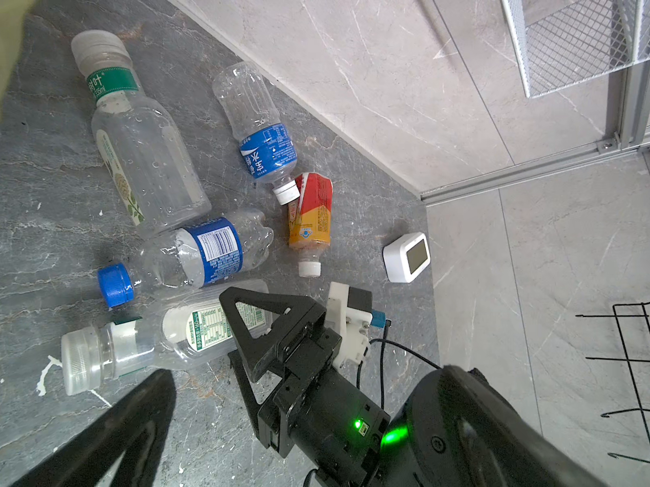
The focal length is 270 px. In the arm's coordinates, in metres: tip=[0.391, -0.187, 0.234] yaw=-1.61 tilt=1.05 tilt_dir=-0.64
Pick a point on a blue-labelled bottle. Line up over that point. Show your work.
Blue-labelled bottle: pixel (187, 257)
Going straight down, the gripper lands at: (145, 358)
Gap right in the image ≈ 0.016 m
Gap up in the image ≈ 0.076 m
Image right, in the arm's axes = (cos(yaw), sin(yaw)) = (cos(-1.61), sin(-1.61)) = (-0.039, -0.999)
Image up, in the arm's axes = (-sin(yaw), cos(yaw)) = (0.999, -0.039)
Move = gap right × image right + gap up × image up = 0.016 × (-0.039, -0.999) + 0.076 × (0.999, -0.039) = (0.075, -0.019) m
New position = tip + move = (0.391, -0.187) + (0.075, -0.019) = (0.466, -0.206) m
Distance to move = √(0.075² + (-0.019)²) = 0.077 m
Lined up to begin with (within 0.02 m)? 0.077 ≥ 0.02, so no
